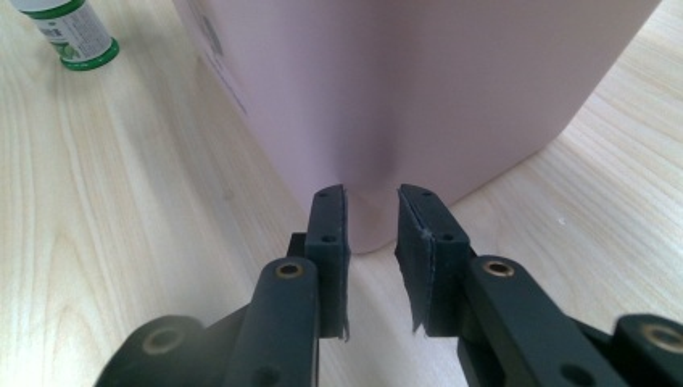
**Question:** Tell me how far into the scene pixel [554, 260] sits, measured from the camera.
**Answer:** 15.4cm

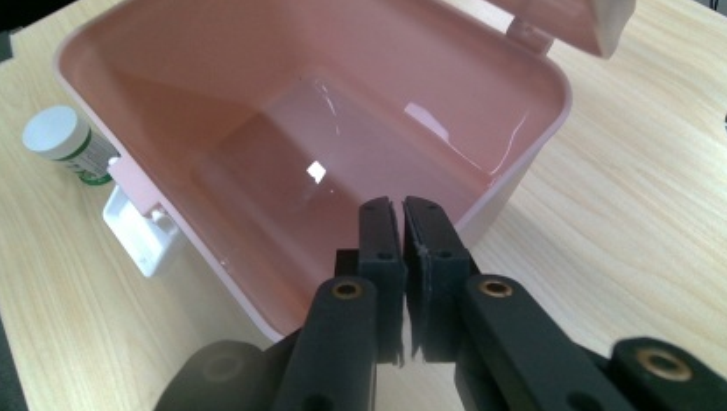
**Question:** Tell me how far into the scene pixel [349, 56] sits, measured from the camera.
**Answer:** 29.4cm

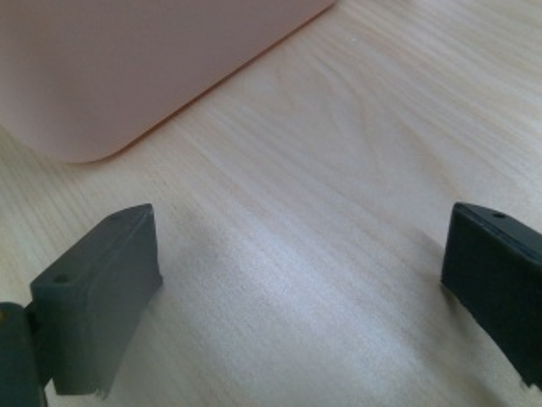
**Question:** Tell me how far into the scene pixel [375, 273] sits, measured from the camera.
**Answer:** 10.4cm

